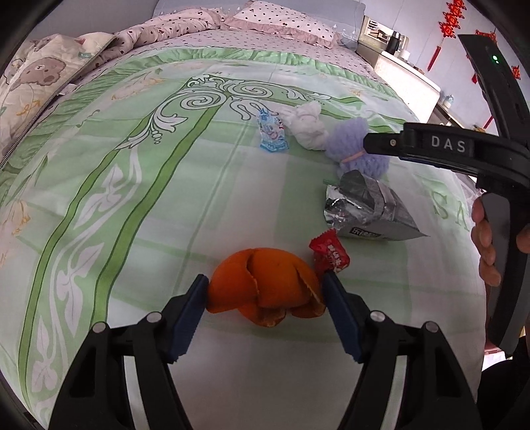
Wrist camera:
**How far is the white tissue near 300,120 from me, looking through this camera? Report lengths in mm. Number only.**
191

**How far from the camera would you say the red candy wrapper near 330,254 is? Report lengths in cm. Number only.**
11.8

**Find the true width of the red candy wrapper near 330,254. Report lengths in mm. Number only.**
20

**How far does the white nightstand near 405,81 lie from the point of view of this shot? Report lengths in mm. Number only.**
707

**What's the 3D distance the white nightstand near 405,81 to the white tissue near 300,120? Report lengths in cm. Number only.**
114.3

